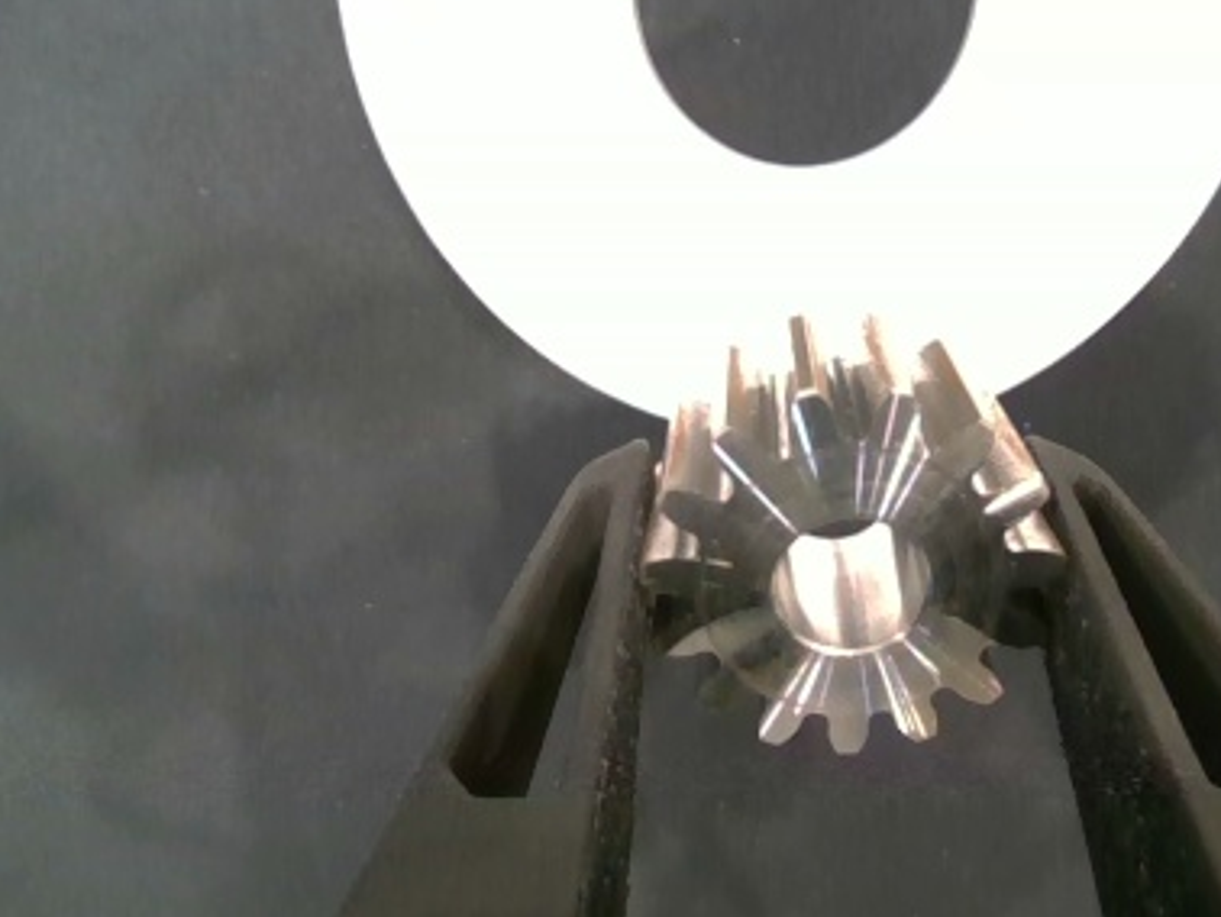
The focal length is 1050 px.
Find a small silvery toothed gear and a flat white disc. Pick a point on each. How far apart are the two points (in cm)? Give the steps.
Small silvery toothed gear: at (825, 589), depth ≈ 10.7 cm
Flat white disc: at (463, 166), depth ≈ 16.4 cm
Offset in the image plane ≈ 8.1 cm
Depth offset = 16.4 - 10.7 = 5.7 cm
Distance = √(offset in the image plane² + depth offset²) = √(8.1² + 5.7²) = 9.9 cm
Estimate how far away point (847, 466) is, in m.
0.102
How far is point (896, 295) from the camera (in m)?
0.165
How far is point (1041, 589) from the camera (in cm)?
10.5
